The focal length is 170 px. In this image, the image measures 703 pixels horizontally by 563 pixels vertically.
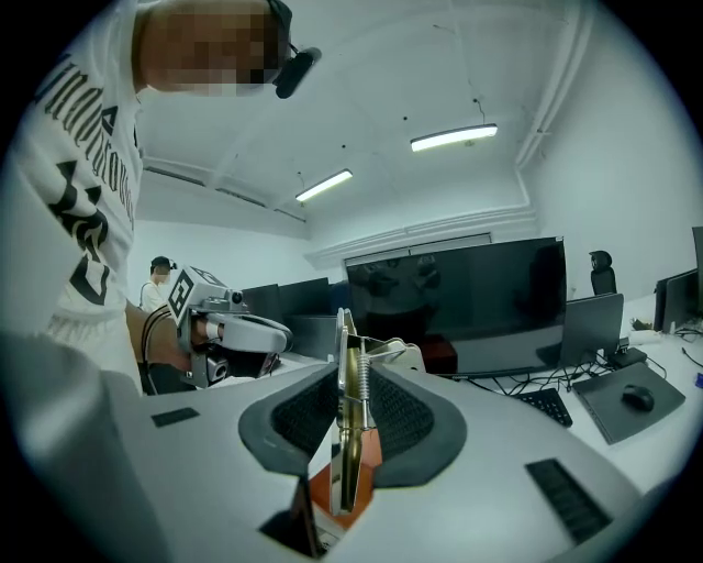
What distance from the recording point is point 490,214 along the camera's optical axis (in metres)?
2.343

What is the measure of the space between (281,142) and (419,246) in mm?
3378

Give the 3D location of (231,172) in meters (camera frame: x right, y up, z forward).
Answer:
(-2.325, 2.082, 2.375)

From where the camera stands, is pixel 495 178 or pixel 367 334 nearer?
pixel 367 334

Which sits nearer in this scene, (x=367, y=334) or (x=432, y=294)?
(x=432, y=294)

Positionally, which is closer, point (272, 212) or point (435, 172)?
point (435, 172)

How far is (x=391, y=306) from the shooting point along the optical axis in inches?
18.37

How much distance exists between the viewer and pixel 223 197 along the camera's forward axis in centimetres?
270.8

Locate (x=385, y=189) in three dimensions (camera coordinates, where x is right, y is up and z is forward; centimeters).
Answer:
(67.5, 204.1, 336.1)

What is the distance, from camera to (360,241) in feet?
11.796

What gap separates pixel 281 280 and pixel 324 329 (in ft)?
10.524

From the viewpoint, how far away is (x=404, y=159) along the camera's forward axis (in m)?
2.679

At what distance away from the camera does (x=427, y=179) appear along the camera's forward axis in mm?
2889

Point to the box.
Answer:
(370, 450)

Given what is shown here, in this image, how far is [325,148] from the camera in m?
2.380

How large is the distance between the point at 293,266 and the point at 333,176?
7.926 feet

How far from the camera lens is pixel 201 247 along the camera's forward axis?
227.1 centimetres

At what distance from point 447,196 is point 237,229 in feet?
13.905
